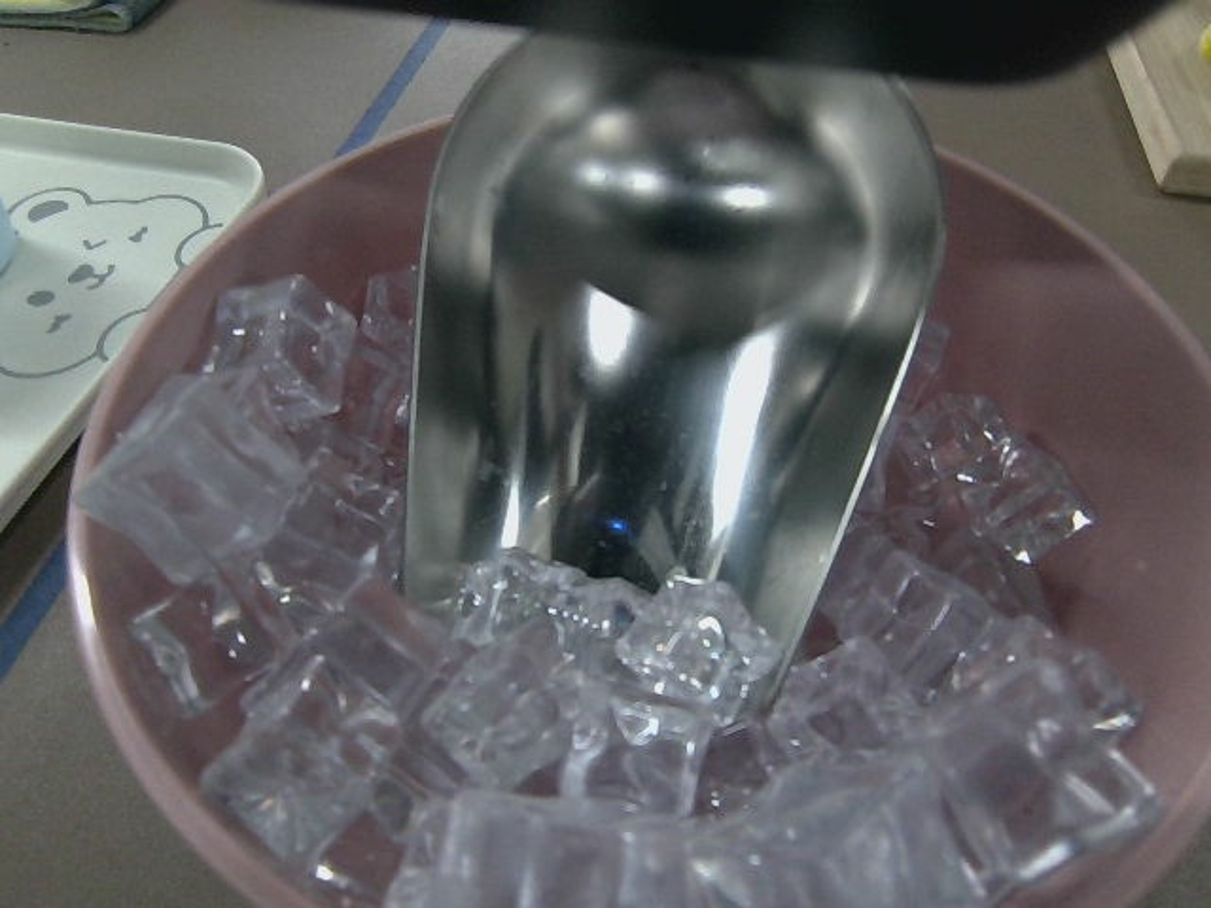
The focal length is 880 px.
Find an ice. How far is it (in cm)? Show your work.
Position in the image: (284, 330)
Opposite edges: (216, 331), (346, 359)
Size in pixels = √((346 - 216)² + (359 - 331)²) = 133 px
Physical size ≈ 2.6 cm
Depth = focal length × physical size / size in pixels = 880 × 2.6 / 133 = 17.2 cm
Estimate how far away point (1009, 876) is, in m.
0.110
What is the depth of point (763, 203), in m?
0.175
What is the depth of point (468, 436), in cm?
18.0
